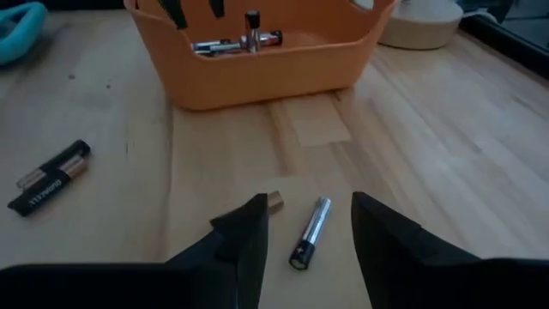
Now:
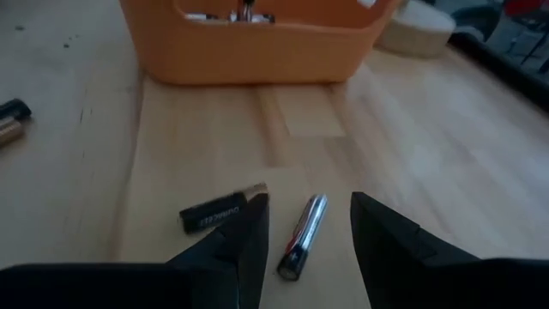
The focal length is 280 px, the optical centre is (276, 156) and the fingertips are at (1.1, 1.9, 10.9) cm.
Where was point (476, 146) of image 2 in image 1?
[486, 137]
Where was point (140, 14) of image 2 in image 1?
[162, 59]
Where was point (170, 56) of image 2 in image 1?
[190, 89]
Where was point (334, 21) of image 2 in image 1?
[336, 29]
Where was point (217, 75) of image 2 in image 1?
[231, 99]
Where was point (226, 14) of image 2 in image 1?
[237, 36]
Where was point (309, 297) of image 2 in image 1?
[316, 283]
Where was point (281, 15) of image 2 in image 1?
[288, 29]
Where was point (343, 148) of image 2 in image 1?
[349, 151]
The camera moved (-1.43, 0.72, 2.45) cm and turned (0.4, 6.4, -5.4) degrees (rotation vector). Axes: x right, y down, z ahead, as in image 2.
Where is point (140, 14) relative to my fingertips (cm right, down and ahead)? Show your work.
Same point in image 1: (162, 59)
Lens distortion: small
Without the rotation = (162, 59) rotated by (-0.4, -6.4, 5.4) degrees = (134, 44)
Shift in y = 44 - 14 = 30 px
Pixels from centre = 44 - 156 = -112 px
Depth = (focal length × move down - pixels from centre × move ahead) / shift = (280 × 0.72 - (-112) × 2.45) / 30 = (201.6 - (-274.4)) / 30 = 476 / 30 = 15.9 cm
Right of the camera ≈ -7.8 cm
Down from the camera ≈ -8.2 cm
Offset = (right, down, depth) - fingertips = (-7.8, -8.2, 15.9) - (1.1, 1.9, 10.9) = (-8.9, -10.1, 5.0) cm
Would the fingertips close on that exact spot? no
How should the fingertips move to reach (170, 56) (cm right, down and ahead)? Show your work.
Same point in image 1: (190, 89)
Lens distortion: small
Without the rotation = (190, 89) rotated by (-0.4, -6.4, 5.4) degrees = (162, 79)
Shift in y = 79 - 56 = 23 px
Pixels from centre = 79 - 156 = -77 px
Depth = (focal length × move down - pixels from centre × move ahead) / shift = (280 × 0.72 - (-77) × 2.45) / 23 = (201.6 - (-188.65)) / 23 = 390.25 / 23 = 17.0 cm
Right of the camera = (x - centre x) × depth / focal length = (170 - 276) × 17.0 / 280 = -6.4 cm
Down from the camera = (y - centre y) × depth / focal length = (56 - 156) × 17.0 / 280 = -6.1 cm
Offset = (right, down, depth) - fingertips = (-6.4, -6.1, 17.0) - (1.1, 1.9, 10.9) = (-7.5, -8.0, 6.1) cm
Would the fingertips close on that exact spot? no
